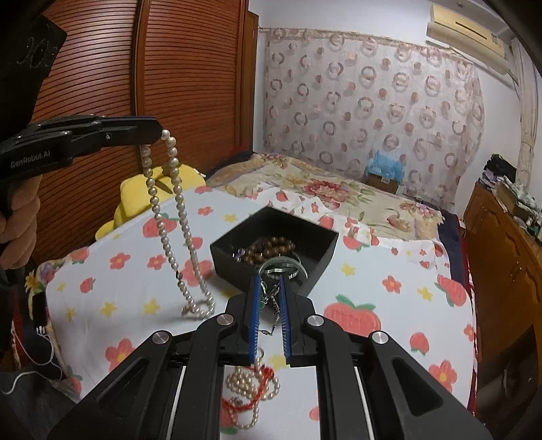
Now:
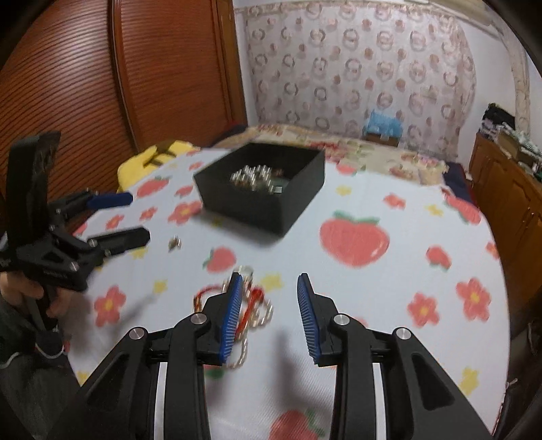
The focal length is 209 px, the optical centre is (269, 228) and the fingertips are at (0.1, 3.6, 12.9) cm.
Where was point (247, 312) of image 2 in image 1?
[260, 388]
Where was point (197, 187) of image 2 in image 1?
[211, 252]
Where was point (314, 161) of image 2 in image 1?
[330, 248]
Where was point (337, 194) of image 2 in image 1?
[342, 273]
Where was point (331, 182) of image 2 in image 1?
[338, 258]
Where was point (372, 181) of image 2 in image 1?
[374, 260]
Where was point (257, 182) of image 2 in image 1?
[272, 260]
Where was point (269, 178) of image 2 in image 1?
[283, 257]
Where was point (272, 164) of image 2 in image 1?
[285, 234]
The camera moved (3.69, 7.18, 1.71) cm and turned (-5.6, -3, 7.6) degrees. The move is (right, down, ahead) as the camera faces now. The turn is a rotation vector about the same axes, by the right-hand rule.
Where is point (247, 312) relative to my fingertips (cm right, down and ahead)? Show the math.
Match in image 1: (260, 388)
Lens distortion: too large to triangulate
Estimated depth ~ 15.4 cm
Right of the camera ~ -1.8 cm
Down from the camera ~ 6.6 cm
Offset = (right, down, depth) - fingertips = (-1.8, 6.6, 15.4) - (0.1, 3.6, 12.9) = (-1.9, 3.0, 2.5) cm
If I closed now, would that point be between the fingertips? no
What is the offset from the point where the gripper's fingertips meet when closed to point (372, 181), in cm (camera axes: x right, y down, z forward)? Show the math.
Match in image 1: (374, 260)
Lens distortion: too large to triangulate
Estimated depth ~ 29.6 cm
Right of the camera ~ 16.2 cm
Down from the camera ~ -7.4 cm
Offset = (right, down, depth) - fingertips = (16.2, -7.4, 29.6) - (0.1, 3.6, 12.9) = (16.1, -11.0, 16.7) cm
If I closed now, would that point be between the fingertips? no
